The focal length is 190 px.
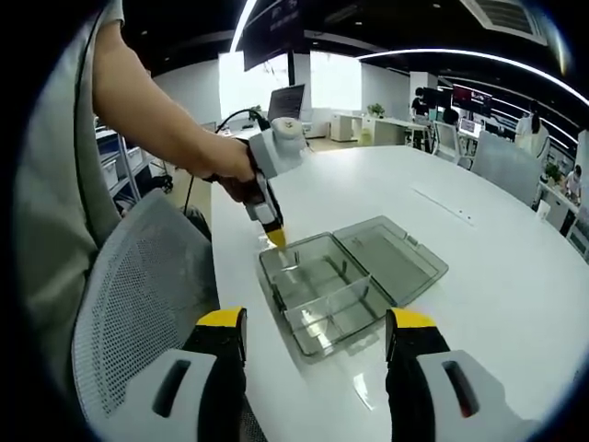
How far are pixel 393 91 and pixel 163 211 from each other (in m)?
6.405

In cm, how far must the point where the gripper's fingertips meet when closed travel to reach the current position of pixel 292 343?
12.2

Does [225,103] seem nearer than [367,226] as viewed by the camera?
No

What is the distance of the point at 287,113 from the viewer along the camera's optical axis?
2.886ft

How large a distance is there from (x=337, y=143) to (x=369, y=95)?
1942 millimetres

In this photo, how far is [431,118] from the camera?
2968mm

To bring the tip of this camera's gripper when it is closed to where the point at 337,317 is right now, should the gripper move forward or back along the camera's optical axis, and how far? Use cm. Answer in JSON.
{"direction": "forward", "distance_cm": 10.4}

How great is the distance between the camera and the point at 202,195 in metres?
2.310

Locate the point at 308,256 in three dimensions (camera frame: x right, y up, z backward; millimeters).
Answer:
(-3, -53, -313)

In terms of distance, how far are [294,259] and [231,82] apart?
428.3 centimetres

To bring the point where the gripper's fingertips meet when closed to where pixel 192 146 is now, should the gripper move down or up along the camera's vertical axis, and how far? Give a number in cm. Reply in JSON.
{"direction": "up", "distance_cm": 15.0}

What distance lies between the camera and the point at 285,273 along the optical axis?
0.979 feet

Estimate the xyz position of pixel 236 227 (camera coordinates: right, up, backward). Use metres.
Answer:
(-0.164, -0.008, -0.406)

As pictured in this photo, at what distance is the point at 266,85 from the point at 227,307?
433.1 centimetres

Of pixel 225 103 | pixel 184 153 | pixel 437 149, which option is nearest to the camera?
pixel 184 153

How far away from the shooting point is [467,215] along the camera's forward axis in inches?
16.62

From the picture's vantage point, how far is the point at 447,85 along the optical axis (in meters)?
3.688

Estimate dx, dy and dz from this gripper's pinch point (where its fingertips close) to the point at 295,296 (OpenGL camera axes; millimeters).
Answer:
(-32, -48, -133)

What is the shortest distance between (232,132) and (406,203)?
2.426m

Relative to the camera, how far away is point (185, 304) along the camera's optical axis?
8.80 inches

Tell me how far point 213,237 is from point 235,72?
4222mm

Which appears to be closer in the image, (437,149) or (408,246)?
(408,246)

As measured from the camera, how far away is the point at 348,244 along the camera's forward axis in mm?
305

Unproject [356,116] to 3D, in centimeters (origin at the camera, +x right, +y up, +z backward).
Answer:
(108.0, 251.6, -395.8)

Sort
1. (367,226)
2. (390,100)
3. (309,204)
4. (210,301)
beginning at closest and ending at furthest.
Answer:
1. (210,301)
2. (367,226)
3. (309,204)
4. (390,100)

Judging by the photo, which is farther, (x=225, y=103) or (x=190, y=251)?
(x=225, y=103)

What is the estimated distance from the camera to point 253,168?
24.7cm
